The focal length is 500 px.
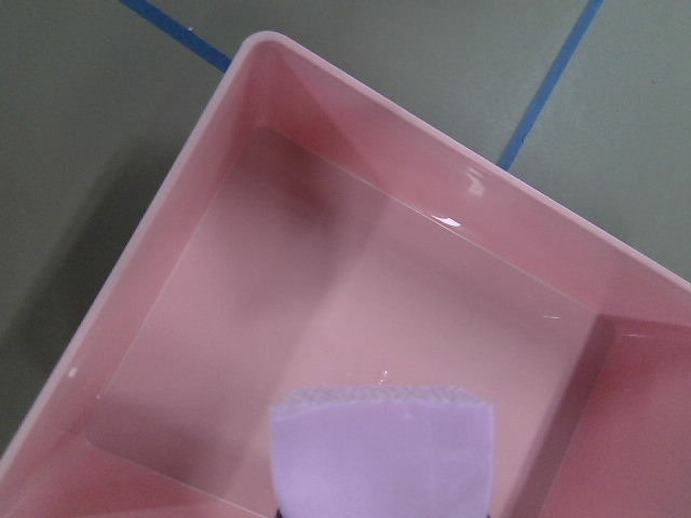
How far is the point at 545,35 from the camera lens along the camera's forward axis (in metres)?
0.366

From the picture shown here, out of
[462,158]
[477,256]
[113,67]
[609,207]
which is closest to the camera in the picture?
[462,158]

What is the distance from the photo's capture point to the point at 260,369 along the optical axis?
1.039 ft

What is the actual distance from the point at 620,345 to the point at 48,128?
0.410 m

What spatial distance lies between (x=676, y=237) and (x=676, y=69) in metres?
0.132

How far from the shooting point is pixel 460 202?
0.300 metres

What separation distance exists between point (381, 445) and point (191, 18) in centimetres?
29.2

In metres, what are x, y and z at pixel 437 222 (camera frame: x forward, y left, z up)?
(0.342, -0.063, 0.026)

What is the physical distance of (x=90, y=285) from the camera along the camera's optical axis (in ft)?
0.985

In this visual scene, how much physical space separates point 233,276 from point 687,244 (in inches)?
13.50

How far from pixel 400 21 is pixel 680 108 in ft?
0.762

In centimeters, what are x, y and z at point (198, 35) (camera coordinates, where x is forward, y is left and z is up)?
(31.7, 9.3, 14.3)

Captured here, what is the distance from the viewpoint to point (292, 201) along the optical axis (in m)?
0.323

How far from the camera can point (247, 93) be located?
25.9 cm

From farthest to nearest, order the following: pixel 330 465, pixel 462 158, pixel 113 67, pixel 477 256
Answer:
pixel 477 256
pixel 113 67
pixel 462 158
pixel 330 465

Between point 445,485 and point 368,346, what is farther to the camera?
point 368,346

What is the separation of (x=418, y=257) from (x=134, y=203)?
184 mm

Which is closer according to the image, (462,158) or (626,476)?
(462,158)

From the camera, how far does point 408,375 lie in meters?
0.336

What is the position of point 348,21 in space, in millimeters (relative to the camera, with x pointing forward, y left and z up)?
(337, -2, 162)

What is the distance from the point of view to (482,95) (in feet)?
1.165

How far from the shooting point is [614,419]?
1.122 ft

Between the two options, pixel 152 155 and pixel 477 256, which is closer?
pixel 152 155
